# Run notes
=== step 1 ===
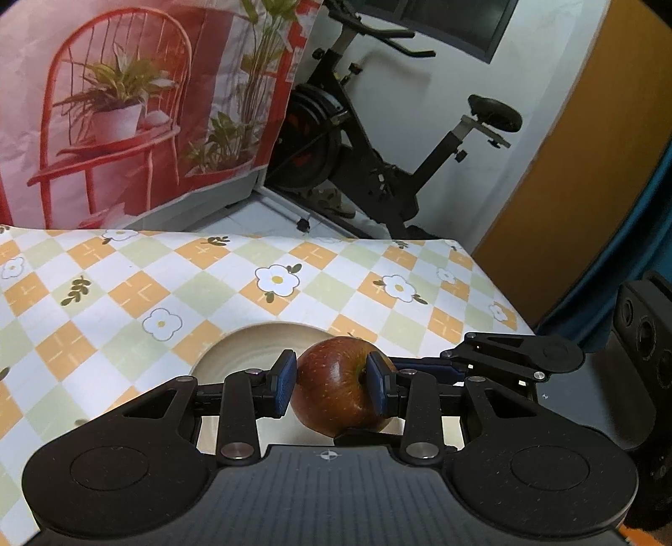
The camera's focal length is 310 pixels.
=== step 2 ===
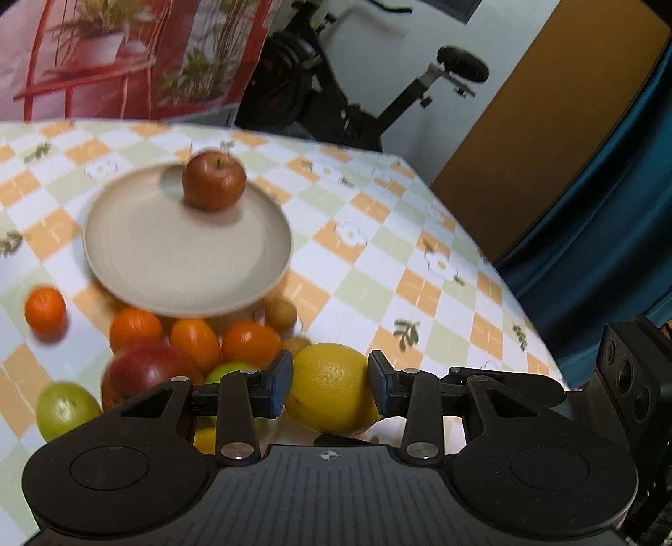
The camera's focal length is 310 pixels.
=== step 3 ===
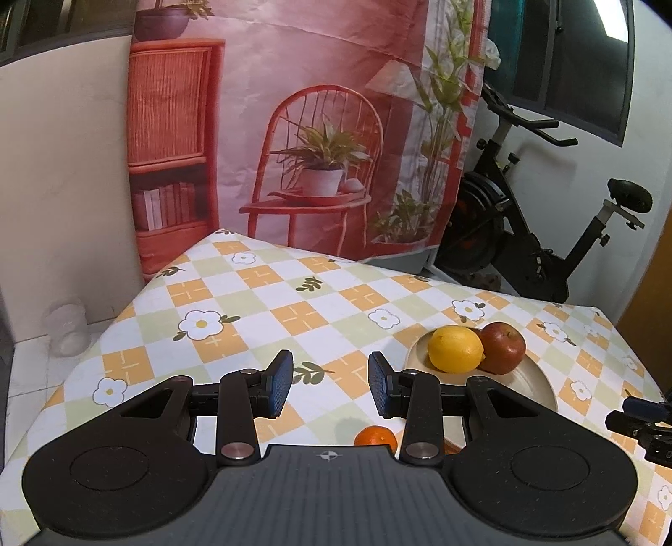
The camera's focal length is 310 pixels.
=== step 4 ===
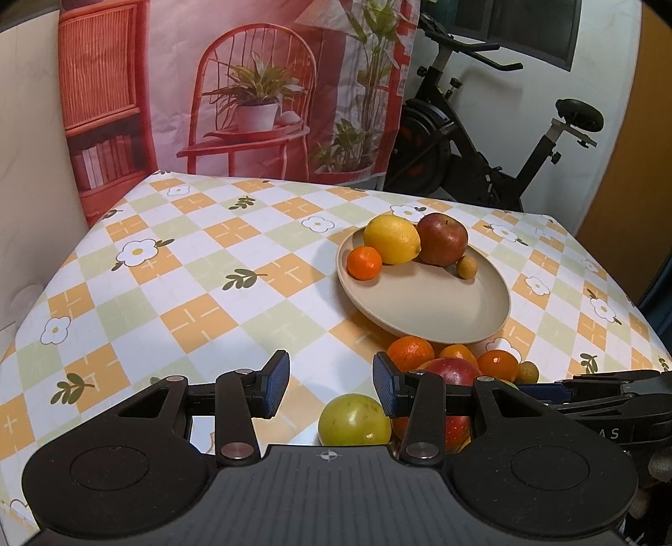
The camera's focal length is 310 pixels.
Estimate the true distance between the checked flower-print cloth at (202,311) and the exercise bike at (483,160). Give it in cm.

112.2

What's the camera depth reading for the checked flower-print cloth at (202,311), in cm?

27.8

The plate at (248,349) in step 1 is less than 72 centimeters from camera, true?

yes

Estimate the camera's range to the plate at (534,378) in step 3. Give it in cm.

32.3

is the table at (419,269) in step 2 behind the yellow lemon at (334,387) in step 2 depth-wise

yes

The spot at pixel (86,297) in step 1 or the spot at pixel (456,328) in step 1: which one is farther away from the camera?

spot at pixel (456,328) in step 1

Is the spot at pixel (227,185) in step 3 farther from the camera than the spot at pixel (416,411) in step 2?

yes

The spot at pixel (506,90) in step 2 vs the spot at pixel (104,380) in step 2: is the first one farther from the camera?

yes

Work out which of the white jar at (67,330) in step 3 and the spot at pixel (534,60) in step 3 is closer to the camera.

white jar at (67,330) in step 3

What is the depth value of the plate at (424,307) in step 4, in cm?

31.2

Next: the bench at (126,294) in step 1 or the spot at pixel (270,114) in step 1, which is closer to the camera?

bench at (126,294) in step 1

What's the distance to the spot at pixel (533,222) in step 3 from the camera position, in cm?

131.6

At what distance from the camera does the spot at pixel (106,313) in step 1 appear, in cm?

27.5

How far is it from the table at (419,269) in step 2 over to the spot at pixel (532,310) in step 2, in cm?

48.8

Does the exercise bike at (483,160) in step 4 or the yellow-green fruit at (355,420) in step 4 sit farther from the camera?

exercise bike

